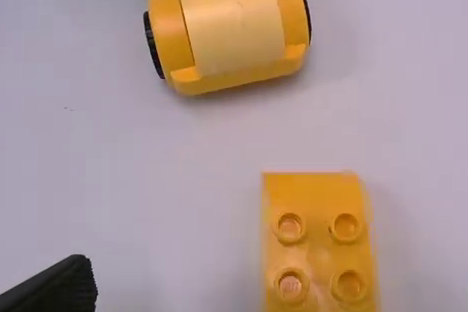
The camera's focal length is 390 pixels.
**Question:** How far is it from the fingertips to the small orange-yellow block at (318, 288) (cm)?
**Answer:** 1.3 cm

